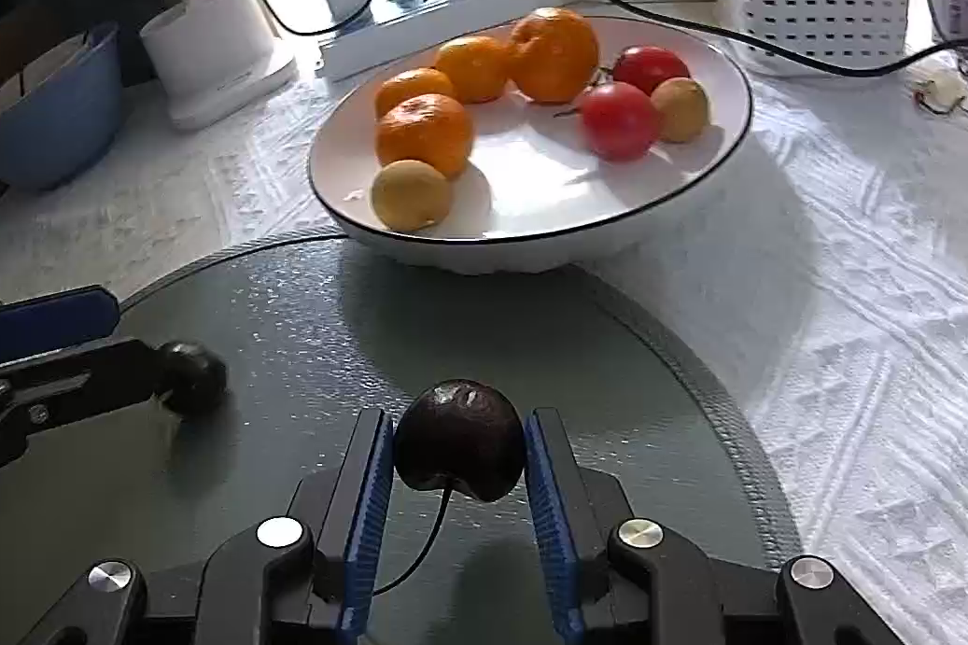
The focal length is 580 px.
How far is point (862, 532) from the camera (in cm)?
10.3
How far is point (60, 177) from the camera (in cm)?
35.7
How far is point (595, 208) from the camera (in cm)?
19.4
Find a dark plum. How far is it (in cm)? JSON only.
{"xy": [458, 440], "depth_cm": 10.9}
